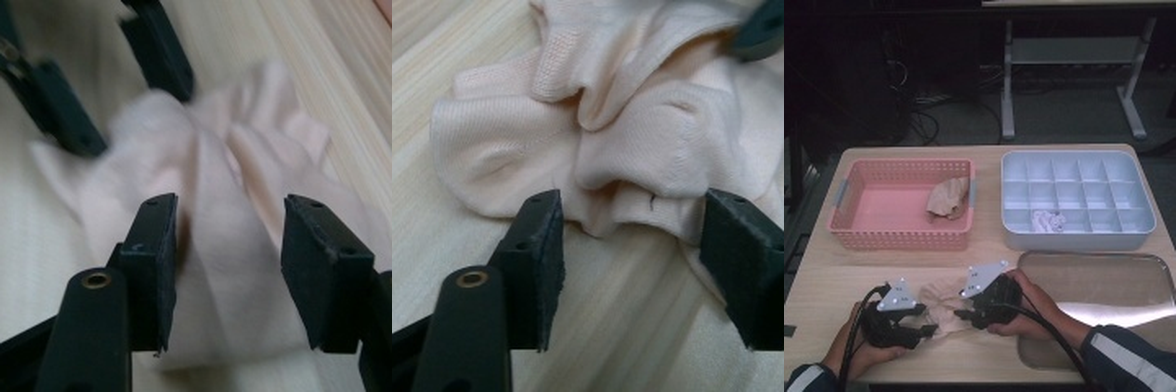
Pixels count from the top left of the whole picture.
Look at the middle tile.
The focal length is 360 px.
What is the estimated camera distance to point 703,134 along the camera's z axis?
77 mm

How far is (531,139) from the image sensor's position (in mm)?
99

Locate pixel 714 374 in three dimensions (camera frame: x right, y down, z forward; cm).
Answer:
(3.6, 5.1, 9.9)

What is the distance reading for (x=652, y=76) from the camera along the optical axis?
85 millimetres

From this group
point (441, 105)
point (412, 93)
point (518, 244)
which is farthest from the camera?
point (412, 93)

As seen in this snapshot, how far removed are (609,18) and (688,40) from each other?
1.22 inches

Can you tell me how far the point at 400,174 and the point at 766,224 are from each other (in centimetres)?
11.4

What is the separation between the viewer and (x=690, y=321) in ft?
0.344

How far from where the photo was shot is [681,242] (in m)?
0.111

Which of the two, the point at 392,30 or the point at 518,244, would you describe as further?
the point at 392,30

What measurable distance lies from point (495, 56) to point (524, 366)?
116 millimetres

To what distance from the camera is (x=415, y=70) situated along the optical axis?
142 mm

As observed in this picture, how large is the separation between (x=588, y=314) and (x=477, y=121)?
0.207ft

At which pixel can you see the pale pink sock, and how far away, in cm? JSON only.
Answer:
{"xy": [616, 139], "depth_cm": 8.3}

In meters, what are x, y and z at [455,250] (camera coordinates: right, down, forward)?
(-0.042, 0.017, 0.113)

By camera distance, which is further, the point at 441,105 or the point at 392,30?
the point at 392,30

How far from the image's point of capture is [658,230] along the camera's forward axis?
116 mm

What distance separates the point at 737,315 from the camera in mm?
76
